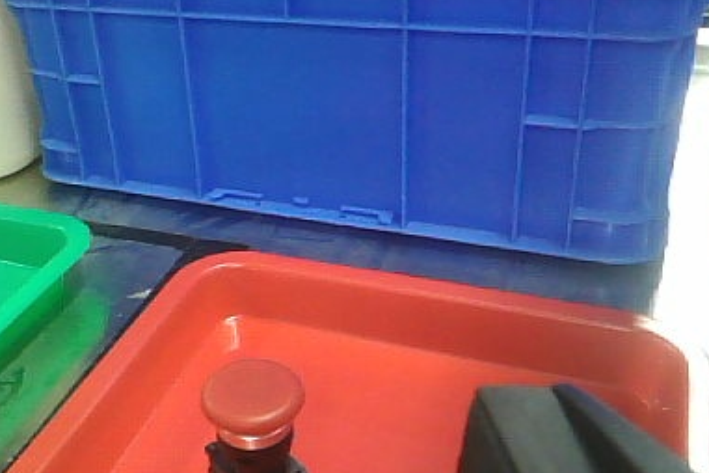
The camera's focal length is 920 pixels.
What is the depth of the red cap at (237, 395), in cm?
34.3
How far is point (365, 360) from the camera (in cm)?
46.1
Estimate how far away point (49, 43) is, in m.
0.60
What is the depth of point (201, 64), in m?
0.56
